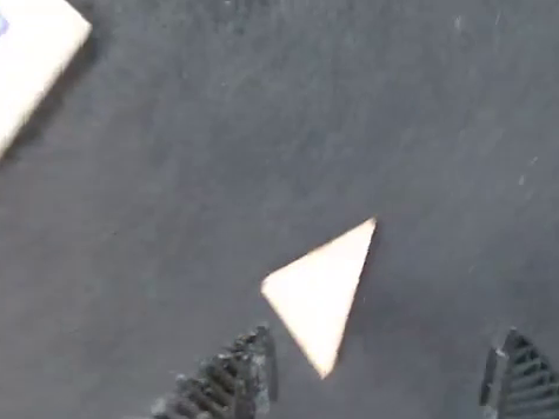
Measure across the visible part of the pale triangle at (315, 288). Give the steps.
True size ≈ 2.7 cm
Opposite edges: (270, 275), (353, 299)
Apparent size = √((353 - 270)² + (299 - 275)²) = 86 px
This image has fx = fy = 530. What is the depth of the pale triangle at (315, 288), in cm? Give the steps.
Depth = focal length · true size / apparent size = 530 · 2.7 / 86 = 16.6 cm
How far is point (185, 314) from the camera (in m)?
0.156
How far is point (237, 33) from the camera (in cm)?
13.2
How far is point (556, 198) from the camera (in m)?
0.161
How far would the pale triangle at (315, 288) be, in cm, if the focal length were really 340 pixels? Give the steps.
Depth = focal length · true size / apparent size = 340 · 2.7 / 86 = 10.7 cm
